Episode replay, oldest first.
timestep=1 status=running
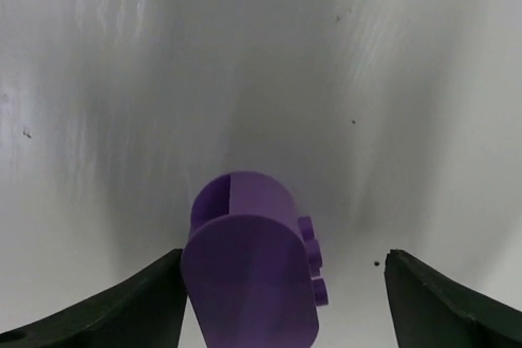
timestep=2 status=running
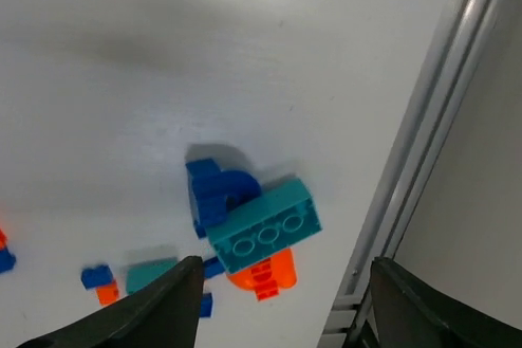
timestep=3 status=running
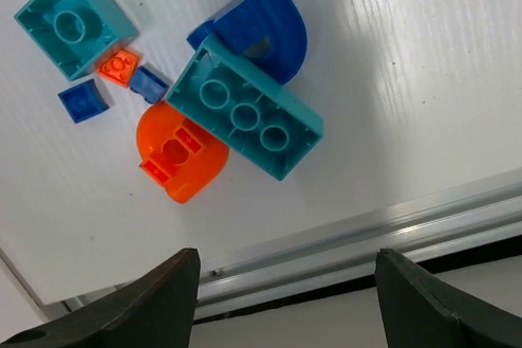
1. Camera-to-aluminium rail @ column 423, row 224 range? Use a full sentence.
The camera sees the aluminium rail @ column 423, row 224 at a depth of 0.238 m.
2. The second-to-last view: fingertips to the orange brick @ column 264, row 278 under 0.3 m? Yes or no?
Yes.
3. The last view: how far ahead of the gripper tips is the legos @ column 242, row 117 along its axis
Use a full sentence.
The remaining forward travel before the fingers are even with the legos @ column 242, row 117 is 0.067 m.
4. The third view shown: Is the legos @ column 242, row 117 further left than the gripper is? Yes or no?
Yes.
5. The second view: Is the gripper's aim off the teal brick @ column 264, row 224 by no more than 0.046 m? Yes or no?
No.
